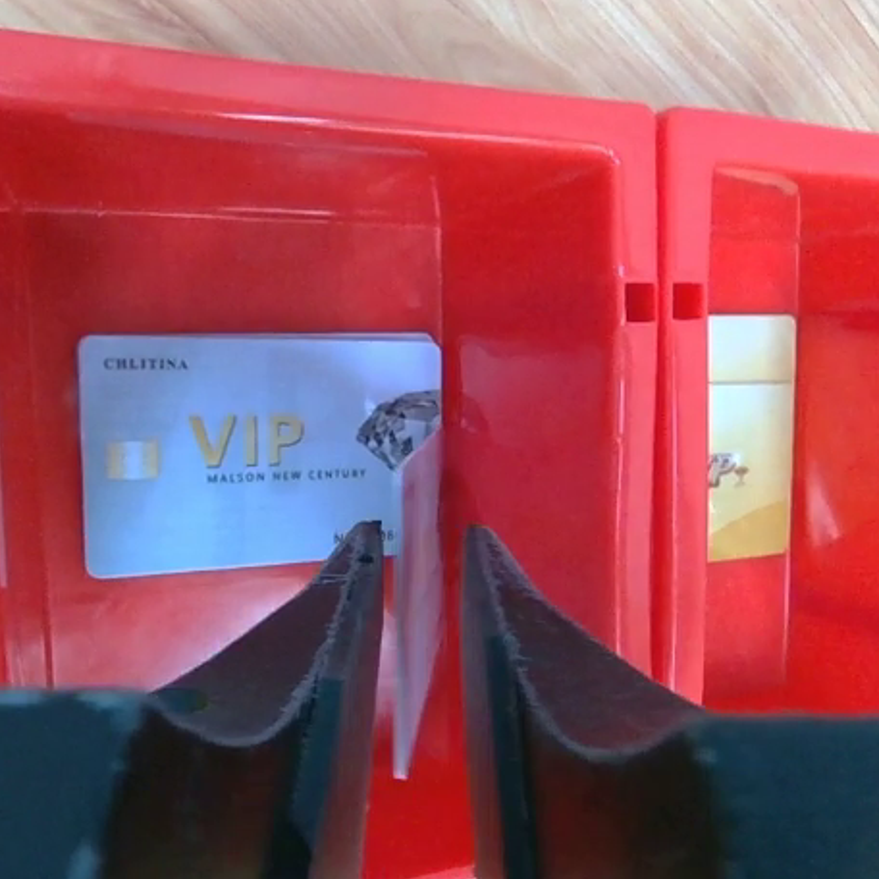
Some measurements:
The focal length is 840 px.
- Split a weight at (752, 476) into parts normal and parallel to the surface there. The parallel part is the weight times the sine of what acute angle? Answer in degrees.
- Approx. 0°
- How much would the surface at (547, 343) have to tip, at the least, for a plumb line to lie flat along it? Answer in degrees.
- Approx. 1°
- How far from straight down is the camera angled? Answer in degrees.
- Approx. 23°
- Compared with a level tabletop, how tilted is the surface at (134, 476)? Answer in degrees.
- Approx. 1°
